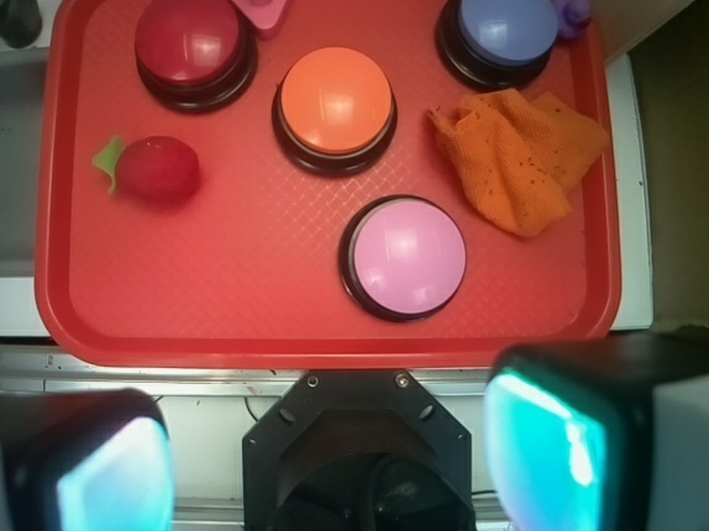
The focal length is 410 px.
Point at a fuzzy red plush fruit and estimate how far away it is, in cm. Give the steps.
Location: (157, 169)
Edge pixels: (146, 137), (146, 200)
Span in the image = 200 - 137 = 63 px
Actual span ≈ 3.9 cm
Distance = focal length * actual span / span in the image = 410 * 3.9 / 63 = 25.4 cm
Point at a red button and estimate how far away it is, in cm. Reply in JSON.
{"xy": [194, 45], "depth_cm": 25.6}
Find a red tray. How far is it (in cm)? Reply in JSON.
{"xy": [236, 311], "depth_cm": 27.9}
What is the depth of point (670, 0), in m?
0.218
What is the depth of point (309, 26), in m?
0.290
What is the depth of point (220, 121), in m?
0.285
